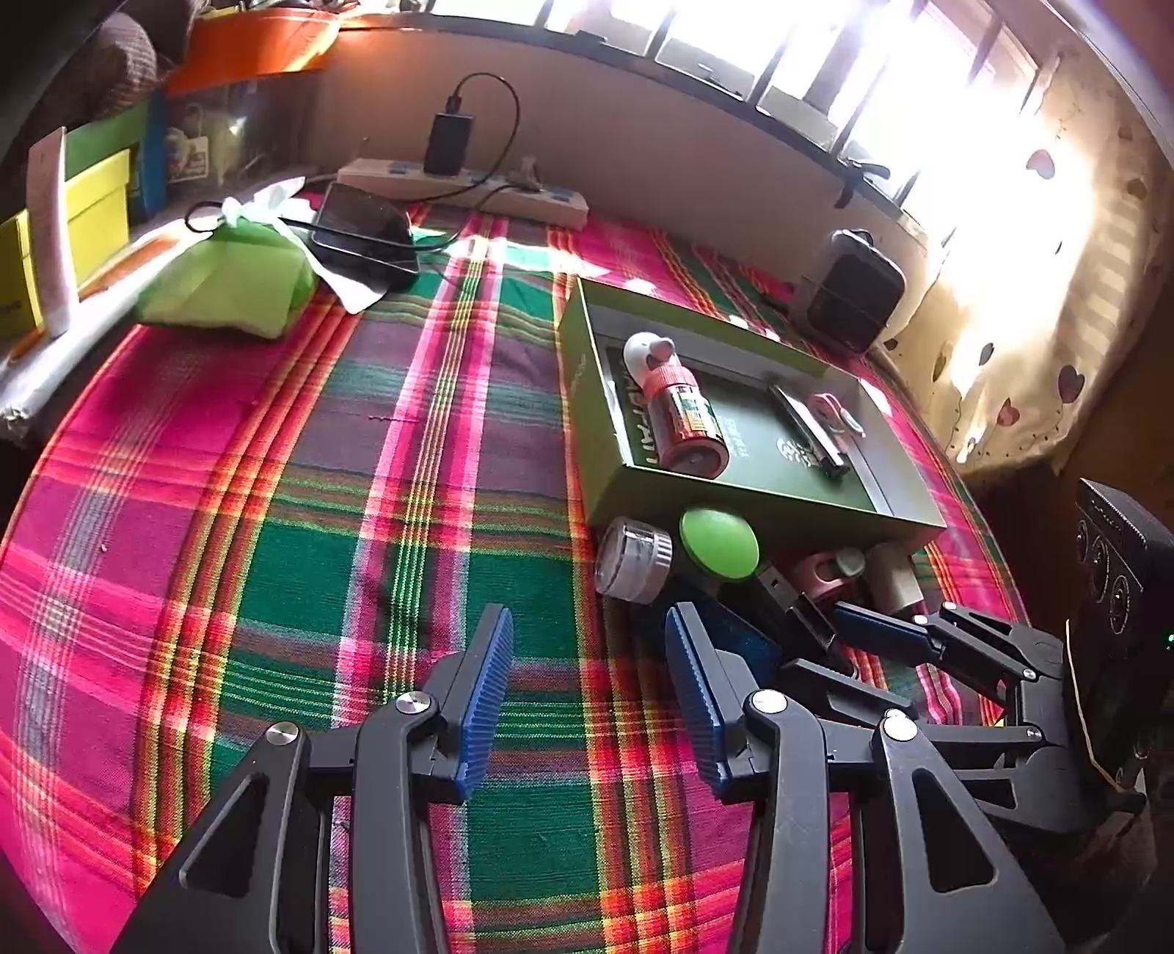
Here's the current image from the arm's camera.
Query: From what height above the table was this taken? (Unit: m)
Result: It's 0.136 metres up.
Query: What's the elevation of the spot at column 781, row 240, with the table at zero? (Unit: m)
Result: Its height is 0.059 metres.
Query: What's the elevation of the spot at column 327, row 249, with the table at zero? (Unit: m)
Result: It's 0.029 metres up.
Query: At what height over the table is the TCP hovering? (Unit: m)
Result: The tips are 0.019 metres up.
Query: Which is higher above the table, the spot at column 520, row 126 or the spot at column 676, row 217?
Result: The spot at column 520, row 126 is higher.
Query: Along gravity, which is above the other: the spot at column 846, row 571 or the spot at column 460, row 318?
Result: It's the spot at column 846, row 571.
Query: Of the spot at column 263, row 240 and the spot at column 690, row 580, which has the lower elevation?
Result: The spot at column 690, row 580 is lower.
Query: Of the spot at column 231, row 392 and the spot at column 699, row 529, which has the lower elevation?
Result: It's the spot at column 231, row 392.
